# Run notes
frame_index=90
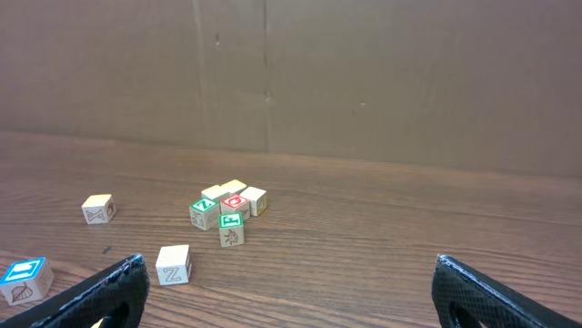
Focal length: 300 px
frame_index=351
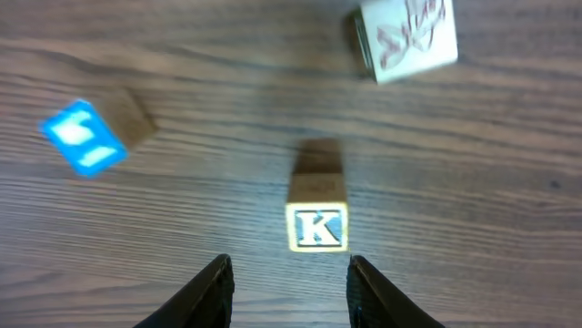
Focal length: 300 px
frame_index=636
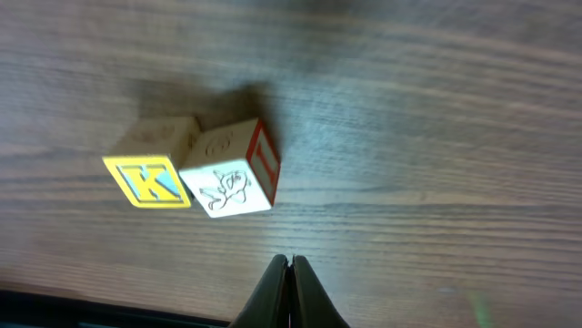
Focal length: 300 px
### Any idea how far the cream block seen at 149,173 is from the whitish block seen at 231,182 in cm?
About 3.4 centimeters

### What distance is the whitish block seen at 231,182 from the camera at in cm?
About 11.9 centimeters

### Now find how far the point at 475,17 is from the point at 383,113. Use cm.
About 4.5 centimeters

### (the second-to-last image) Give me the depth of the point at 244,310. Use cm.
About 21.7 centimeters

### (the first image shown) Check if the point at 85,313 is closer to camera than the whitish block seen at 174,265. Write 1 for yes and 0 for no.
1

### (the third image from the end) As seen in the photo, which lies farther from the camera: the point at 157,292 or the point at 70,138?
The point at 70,138

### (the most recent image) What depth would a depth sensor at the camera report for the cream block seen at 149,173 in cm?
About 12.0 centimeters

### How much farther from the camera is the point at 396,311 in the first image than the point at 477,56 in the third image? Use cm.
19.0 centimeters

